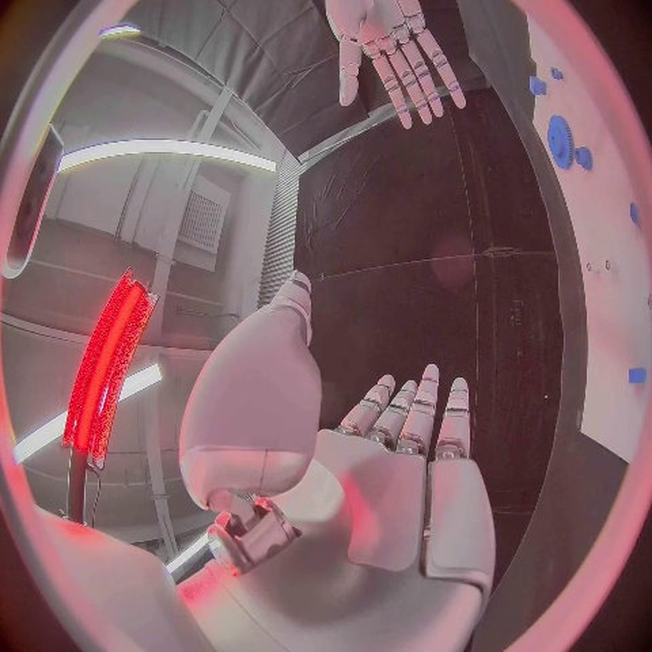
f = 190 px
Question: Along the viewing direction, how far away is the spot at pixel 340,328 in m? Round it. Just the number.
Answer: 0.9

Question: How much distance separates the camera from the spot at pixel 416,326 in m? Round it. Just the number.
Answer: 0.7

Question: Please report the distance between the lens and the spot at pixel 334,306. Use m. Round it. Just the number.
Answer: 0.9

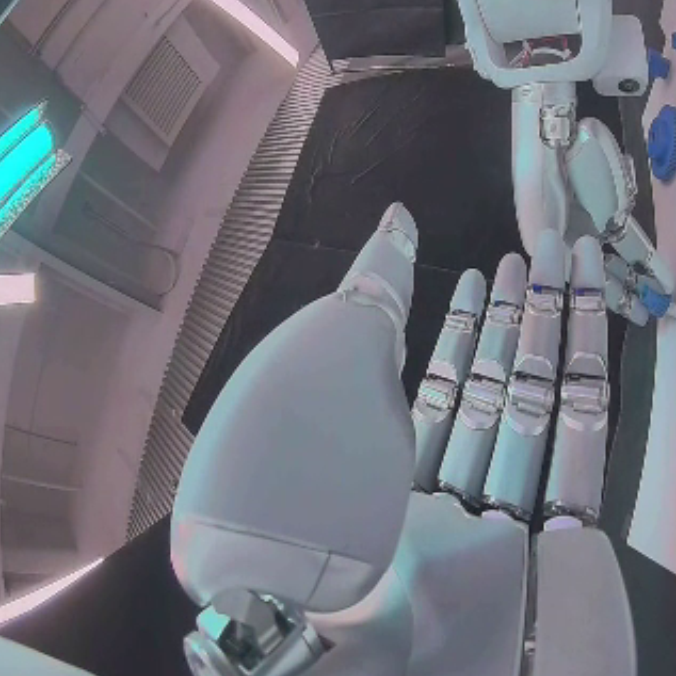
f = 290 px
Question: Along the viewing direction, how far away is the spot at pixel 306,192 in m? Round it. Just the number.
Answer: 1.1

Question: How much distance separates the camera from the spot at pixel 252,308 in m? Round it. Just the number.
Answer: 1.1

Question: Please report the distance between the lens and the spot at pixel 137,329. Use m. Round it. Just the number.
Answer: 1.5

